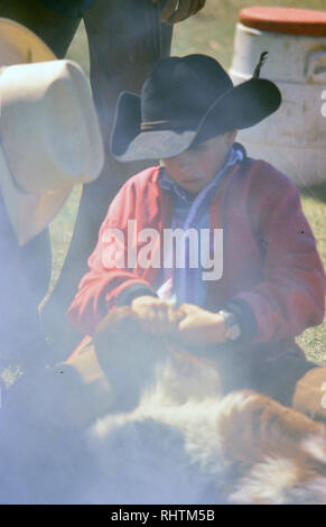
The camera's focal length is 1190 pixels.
1. Estimate the real-world distance between the black cowboy hat @ column 187, row 109 and the blue bandana @ column 192, row 220. A rough figure will do. Spell it out.
twenty-one centimetres
2. Give me the depth of the blue bandana. A rough figure will do. Spell it out.
two hundred twenty-five centimetres
3. what is distance of the black cowboy hat @ column 187, row 109 to the camera
A rough figure will do. Spell it out.
two hundred nineteen centimetres
